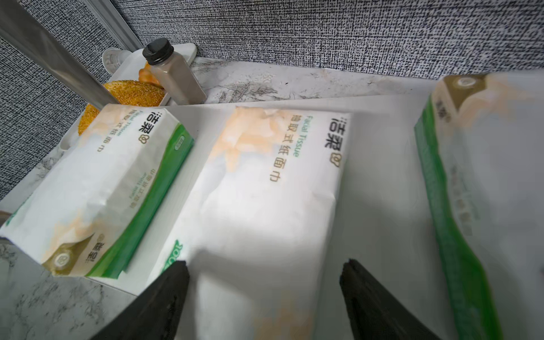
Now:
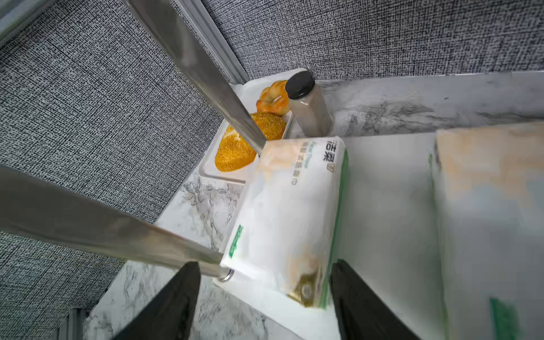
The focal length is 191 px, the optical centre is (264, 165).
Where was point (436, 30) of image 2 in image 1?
[283, 25]
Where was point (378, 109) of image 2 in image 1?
[242, 88]
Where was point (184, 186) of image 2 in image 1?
[41, 163]
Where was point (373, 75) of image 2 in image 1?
[249, 60]
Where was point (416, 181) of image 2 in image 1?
hidden
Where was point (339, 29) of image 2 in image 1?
[216, 8]
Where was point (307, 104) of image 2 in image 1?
[166, 71]
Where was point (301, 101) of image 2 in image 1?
[160, 67]
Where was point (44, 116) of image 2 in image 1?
out of view
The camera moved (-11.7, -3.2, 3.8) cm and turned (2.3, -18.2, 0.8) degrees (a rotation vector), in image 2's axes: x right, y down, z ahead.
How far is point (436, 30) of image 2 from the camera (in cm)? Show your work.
Match in image 1: (283, 25)
Lens distortion: small, but non-square pixels can throw off triangulation
Depth ~ 27.8 cm
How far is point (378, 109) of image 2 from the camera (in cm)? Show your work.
Match in image 1: (242, 88)
Lens distortion: small, but non-square pixels can throw off triangulation
Depth ~ 31.8 cm
